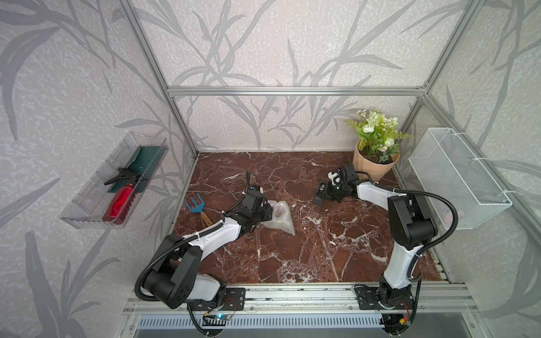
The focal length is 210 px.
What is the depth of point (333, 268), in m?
0.822
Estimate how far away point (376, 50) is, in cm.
84.9
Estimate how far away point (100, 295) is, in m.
0.645
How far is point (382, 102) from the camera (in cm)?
103.6
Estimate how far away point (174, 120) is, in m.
1.056
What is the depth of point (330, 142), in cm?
123.2
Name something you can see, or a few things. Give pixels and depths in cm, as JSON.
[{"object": "green trowel", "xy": [142, 168], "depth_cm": 72.7}, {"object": "red spray bottle", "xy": [117, 209], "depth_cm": 57.3}]
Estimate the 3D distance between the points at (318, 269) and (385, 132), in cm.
62.4
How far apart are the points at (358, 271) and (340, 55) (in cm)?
87.9
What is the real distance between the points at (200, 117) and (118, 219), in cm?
66.9
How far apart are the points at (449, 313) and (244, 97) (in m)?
1.190
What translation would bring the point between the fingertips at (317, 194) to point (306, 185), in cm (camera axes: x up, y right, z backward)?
3.7, -3.8, -9.7
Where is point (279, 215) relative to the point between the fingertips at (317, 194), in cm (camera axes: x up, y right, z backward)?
-7.9, -17.5, 8.4
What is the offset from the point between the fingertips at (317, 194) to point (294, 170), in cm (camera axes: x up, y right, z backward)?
11.3, -9.7, -16.0
